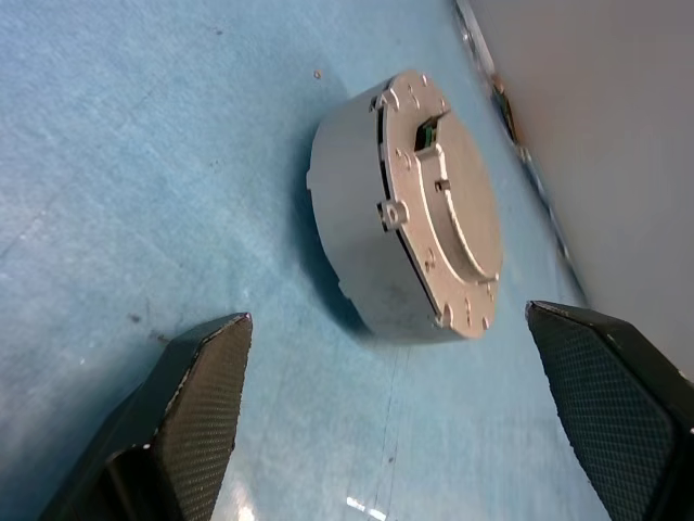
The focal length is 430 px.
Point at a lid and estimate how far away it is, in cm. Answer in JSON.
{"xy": [445, 207], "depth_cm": 14.0}
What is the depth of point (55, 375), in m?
0.082
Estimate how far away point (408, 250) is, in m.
0.127
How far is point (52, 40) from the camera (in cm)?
9.6
